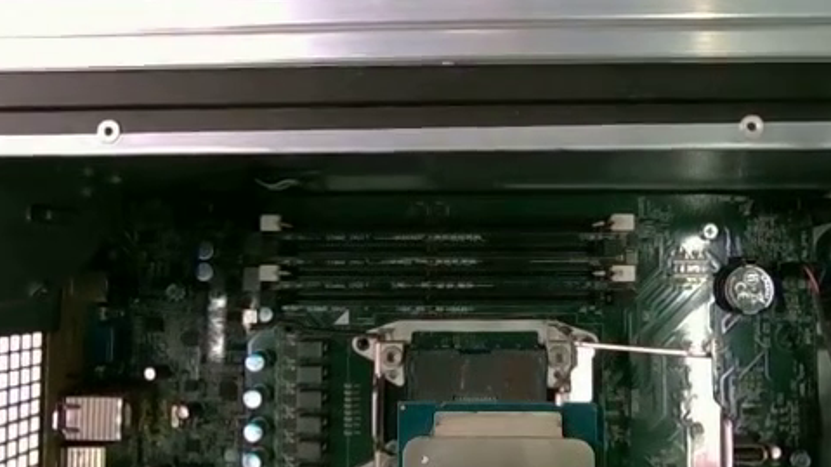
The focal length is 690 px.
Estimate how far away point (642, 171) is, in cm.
25.3
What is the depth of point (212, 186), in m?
0.283
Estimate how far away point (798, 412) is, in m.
0.283
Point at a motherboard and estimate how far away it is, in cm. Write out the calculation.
Position in the image: (262, 332)
Edge pixels: (64, 410), (814, 365)
Size in the image = sqrt((814 - 64)^2 + (410 - 365)^2) = 751 px
True size ≈ 30.2 cm
Depth = focal length * true size / size in the image = 690 * 30.2 / 751 = 27.7 cm
